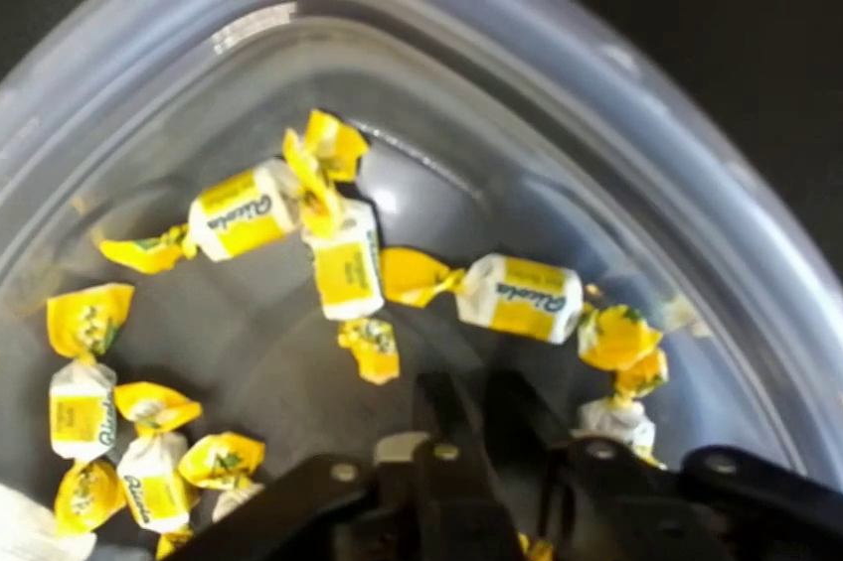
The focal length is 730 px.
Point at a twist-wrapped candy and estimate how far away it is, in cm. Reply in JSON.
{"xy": [519, 296], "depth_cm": 15.1}
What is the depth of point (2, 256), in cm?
16.2
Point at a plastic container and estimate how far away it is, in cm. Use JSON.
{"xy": [546, 160], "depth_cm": 14.6}
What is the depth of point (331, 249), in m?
0.15
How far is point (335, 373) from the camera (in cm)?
17.0
